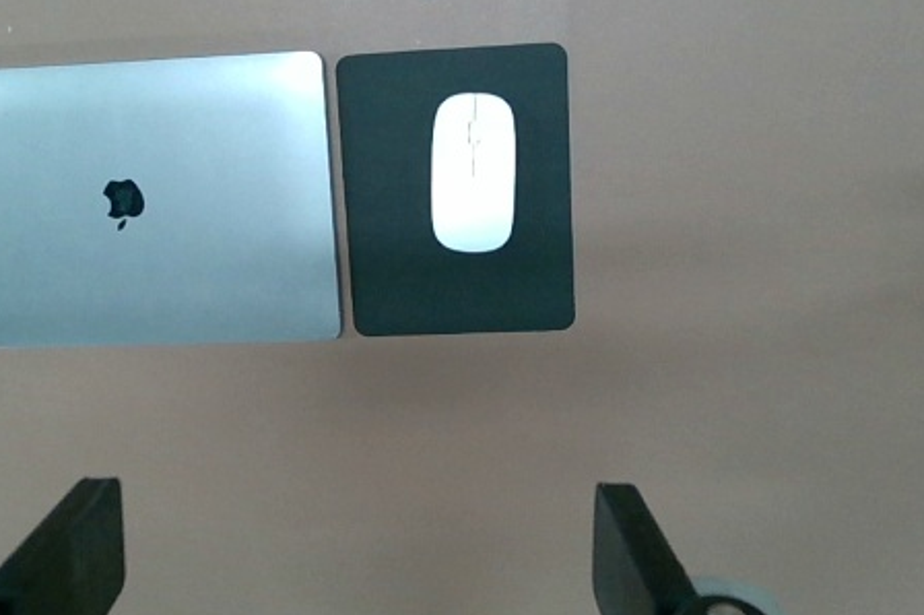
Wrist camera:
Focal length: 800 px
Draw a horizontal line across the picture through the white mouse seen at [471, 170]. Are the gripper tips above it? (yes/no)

no

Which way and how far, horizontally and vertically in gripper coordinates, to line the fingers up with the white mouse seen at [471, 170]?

right by 0.053 meters, up by 0.047 meters

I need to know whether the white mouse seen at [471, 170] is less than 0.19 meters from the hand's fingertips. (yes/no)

no

